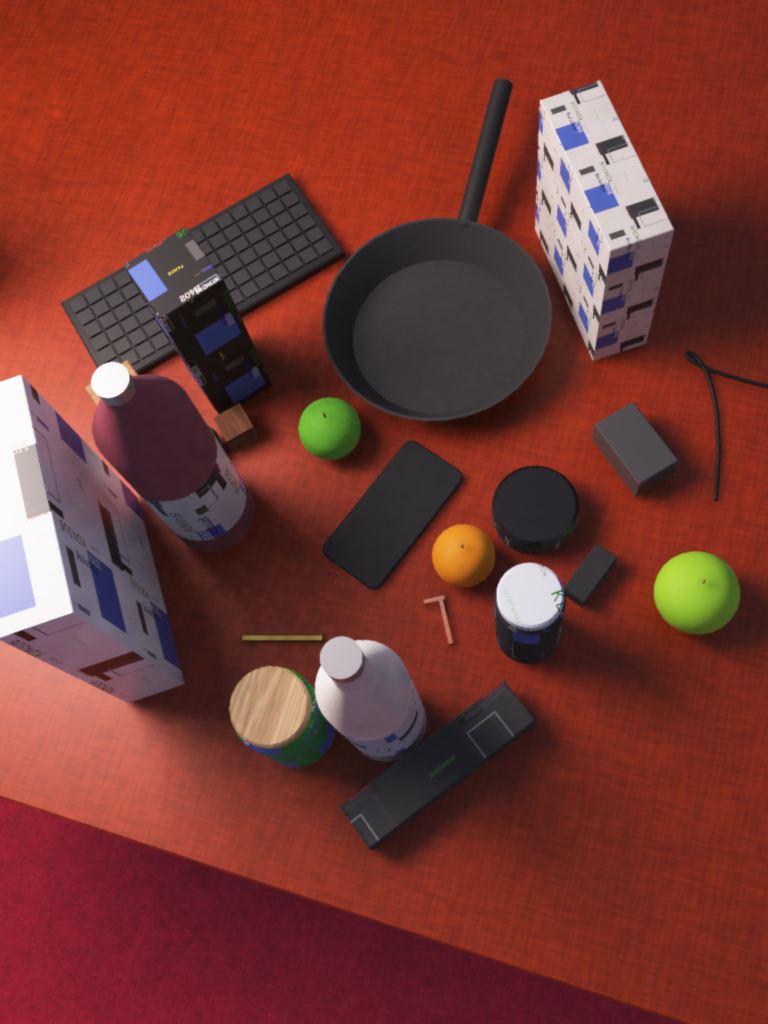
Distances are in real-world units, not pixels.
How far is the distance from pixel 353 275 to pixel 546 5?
1.451 ft

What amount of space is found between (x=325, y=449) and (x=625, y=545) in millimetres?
314

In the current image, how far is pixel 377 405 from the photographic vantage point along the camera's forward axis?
43.18 inches

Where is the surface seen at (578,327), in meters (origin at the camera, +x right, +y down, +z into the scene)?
(0.208, -0.197, 1.149)

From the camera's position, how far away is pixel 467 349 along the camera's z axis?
115.2 centimetres

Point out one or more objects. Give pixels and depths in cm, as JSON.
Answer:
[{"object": "can", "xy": [535, 510], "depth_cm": 105.2}, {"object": "box", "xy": [437, 765], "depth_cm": 97.9}]

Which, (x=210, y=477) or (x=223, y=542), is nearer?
(x=210, y=477)

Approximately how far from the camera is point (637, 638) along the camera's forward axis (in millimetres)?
1035

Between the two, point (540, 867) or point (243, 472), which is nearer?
point (540, 867)

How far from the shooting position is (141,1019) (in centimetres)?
181.2

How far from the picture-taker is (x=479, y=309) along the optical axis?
1.167 metres

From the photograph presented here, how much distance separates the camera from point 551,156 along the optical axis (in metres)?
1.027

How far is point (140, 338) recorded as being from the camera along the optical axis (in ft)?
3.893

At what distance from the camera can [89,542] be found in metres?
0.902

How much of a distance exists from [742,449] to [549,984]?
3.540ft

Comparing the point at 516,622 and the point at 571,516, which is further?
the point at 571,516

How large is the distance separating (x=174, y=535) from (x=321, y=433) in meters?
0.191

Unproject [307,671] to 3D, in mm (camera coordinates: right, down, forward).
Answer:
(-75, 157, 1059)
